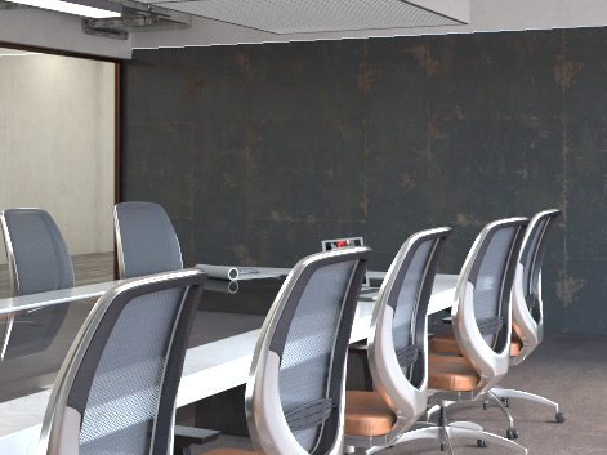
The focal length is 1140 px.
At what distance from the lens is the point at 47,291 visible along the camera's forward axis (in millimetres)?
6000

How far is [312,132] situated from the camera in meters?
10.4

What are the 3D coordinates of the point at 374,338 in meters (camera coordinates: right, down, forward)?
(0.26, 0.41, 4.25)

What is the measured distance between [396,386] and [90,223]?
279 inches

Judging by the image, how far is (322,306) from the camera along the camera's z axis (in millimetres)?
3502

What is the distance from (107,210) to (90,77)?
130 centimetres

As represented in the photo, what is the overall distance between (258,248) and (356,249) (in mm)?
7443

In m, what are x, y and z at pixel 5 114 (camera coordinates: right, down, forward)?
(-2.53, -0.97, 9.81)

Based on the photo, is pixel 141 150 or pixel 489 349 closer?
pixel 489 349

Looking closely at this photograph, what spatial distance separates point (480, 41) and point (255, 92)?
2216 mm

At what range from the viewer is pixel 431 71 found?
9.92m

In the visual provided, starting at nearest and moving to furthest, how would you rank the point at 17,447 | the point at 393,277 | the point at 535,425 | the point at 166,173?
the point at 17,447, the point at 393,277, the point at 535,425, the point at 166,173

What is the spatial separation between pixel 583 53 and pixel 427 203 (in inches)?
73.5

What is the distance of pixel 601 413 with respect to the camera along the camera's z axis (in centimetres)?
648

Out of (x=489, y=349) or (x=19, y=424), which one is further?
(x=489, y=349)

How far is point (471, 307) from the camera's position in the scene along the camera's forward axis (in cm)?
507

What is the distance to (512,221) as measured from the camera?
16.6 ft

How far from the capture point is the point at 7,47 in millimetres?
9743

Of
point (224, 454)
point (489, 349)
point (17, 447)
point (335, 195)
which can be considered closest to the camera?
point (17, 447)

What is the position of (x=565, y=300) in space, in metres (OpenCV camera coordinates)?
(2.18, 0.61, 9.52)

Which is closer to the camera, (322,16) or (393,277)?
(393,277)

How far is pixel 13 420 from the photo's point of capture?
9.91 ft

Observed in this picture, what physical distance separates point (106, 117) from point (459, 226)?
364 cm
